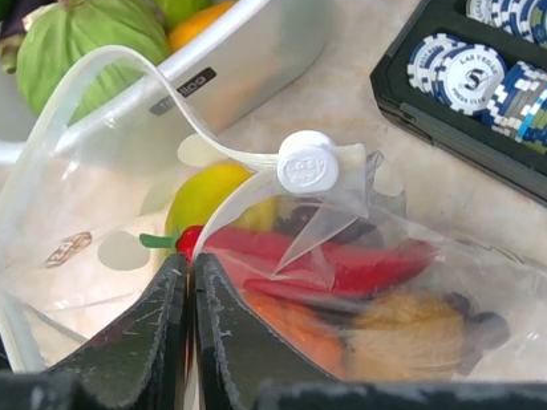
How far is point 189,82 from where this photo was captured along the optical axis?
325mm

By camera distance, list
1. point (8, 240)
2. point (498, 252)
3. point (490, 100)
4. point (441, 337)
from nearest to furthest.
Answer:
point (8, 240), point (441, 337), point (490, 100), point (498, 252)

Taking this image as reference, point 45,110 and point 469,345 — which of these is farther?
point 469,345

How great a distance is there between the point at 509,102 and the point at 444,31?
66 millimetres

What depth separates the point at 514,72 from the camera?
317 millimetres

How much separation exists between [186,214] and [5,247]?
0.307ft

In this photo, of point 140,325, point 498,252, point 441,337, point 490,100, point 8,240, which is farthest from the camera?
point 498,252

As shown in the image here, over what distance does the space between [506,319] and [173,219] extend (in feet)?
0.660

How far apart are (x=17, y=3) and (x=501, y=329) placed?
41.4 centimetres

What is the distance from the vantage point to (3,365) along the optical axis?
0.463 metres

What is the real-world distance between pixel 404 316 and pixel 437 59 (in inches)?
6.05

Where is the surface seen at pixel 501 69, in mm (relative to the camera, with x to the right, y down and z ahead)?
(127, -77, 337)

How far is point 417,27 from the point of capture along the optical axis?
1.168ft

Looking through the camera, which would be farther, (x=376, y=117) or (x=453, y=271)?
(x=376, y=117)

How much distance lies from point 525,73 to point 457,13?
6.0cm

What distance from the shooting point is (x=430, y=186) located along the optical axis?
38.6cm

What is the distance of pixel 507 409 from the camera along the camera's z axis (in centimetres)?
3.5

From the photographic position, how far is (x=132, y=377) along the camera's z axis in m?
0.073

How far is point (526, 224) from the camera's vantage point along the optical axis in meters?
0.364

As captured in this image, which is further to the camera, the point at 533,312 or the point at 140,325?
the point at 533,312

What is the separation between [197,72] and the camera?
0.316m

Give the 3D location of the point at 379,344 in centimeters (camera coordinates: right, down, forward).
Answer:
(5.0, 6.7, 28.8)

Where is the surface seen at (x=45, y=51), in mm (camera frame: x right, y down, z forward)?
(-133, -90, 319)
